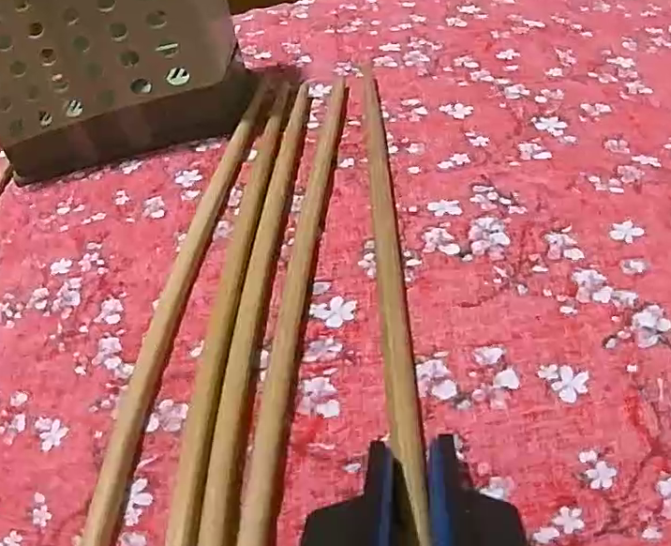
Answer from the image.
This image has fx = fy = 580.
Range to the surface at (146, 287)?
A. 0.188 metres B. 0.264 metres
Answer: A
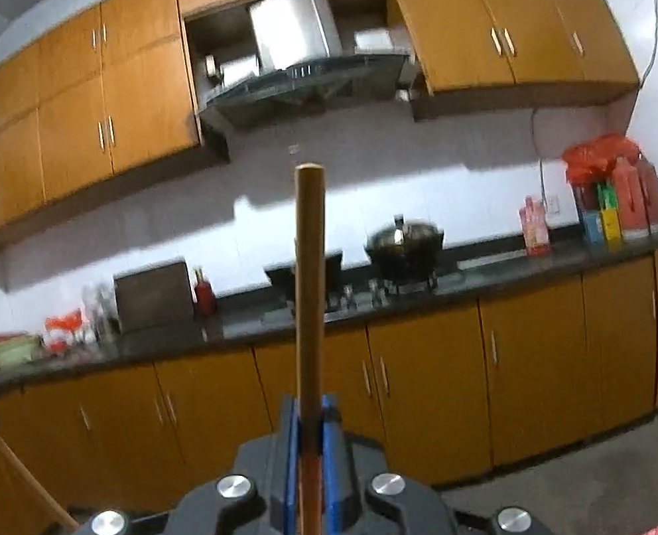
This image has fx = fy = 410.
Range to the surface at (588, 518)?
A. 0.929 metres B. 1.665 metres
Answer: A
